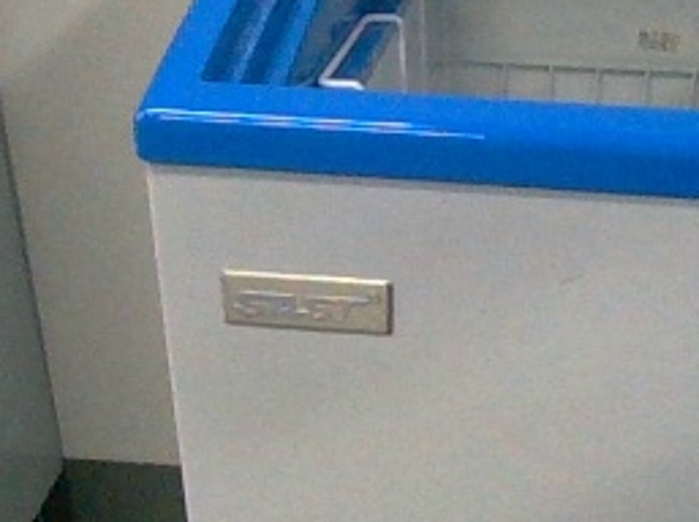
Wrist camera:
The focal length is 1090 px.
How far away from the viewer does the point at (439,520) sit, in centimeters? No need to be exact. About 49 cm from the camera.
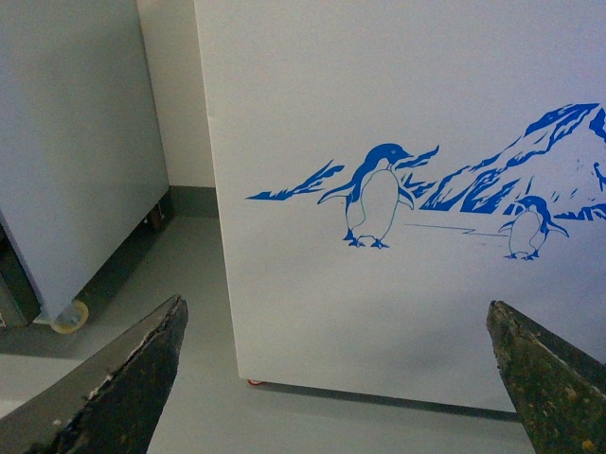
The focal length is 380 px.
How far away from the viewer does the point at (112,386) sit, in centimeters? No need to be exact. About 7 cm from the camera.
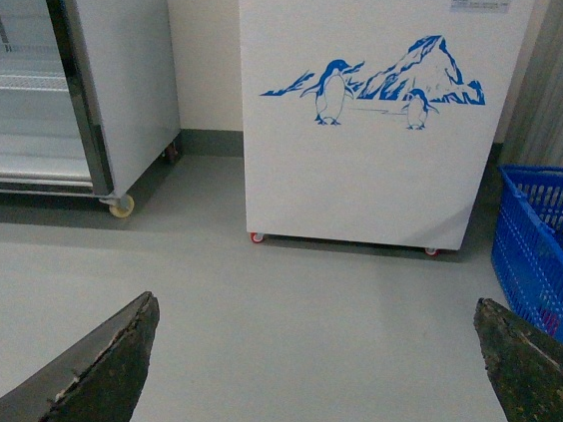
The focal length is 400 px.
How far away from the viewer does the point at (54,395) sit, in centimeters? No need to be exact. About 6 cm from the camera.
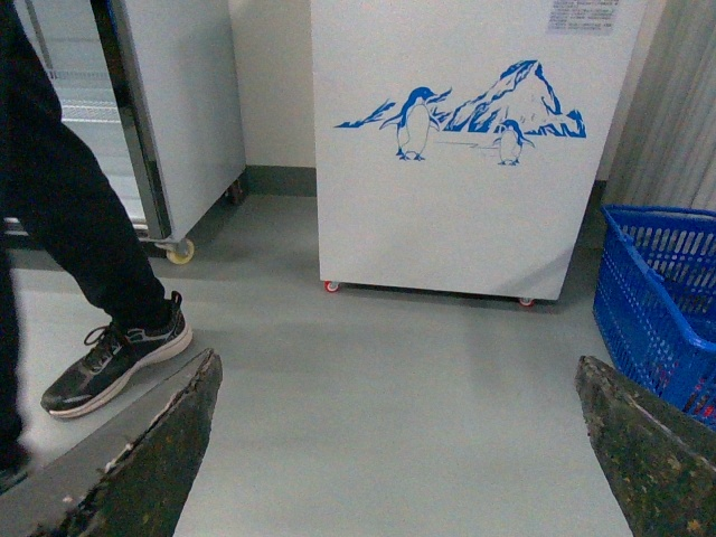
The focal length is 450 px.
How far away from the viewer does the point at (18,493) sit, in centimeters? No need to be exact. About 6 cm from the camera.
